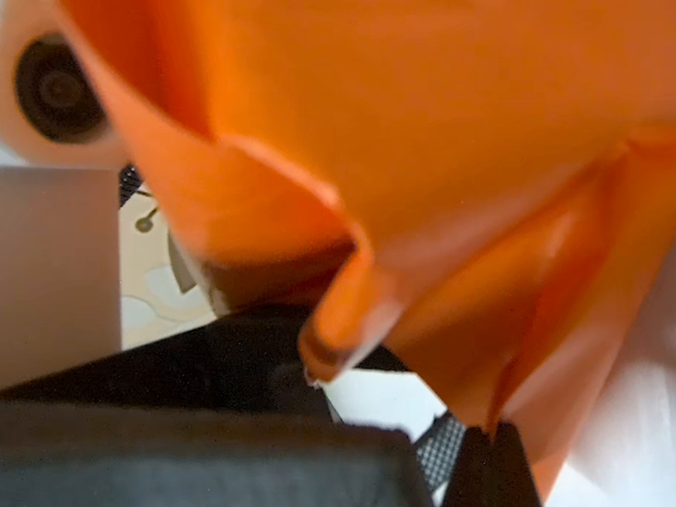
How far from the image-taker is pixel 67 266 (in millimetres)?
121

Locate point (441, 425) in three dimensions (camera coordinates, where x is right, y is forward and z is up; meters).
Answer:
(0.024, 0.113, -0.035)

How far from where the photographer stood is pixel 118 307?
0.439ft

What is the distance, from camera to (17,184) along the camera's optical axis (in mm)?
110

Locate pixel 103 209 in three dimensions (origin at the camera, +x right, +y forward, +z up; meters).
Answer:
(-0.047, 0.126, 0.010)

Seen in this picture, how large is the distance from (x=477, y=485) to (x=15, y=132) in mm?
90

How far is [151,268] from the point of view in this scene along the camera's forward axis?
2.389 ft

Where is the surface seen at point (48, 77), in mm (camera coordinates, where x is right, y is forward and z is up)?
(-46, 98, 29)

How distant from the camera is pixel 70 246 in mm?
121

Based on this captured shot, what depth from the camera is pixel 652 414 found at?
100mm

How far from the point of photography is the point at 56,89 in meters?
0.099

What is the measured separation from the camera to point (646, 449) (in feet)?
0.342

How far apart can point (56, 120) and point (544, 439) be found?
0.107m

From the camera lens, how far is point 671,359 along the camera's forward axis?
92mm
